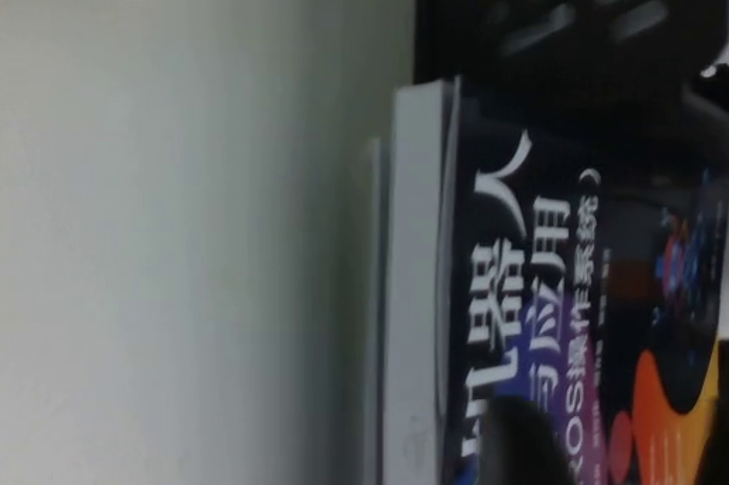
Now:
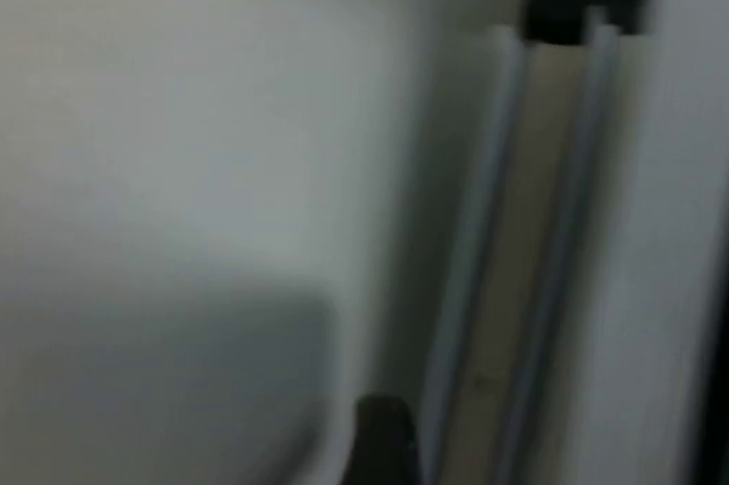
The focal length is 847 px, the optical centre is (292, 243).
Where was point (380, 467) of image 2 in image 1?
on the gripper
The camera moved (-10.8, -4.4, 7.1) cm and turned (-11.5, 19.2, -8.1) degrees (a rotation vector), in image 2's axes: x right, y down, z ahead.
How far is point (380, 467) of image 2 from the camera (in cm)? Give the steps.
Match in image 1: it moves with the camera, so can't triangulate
Estimated depth ≈ 8.9 cm
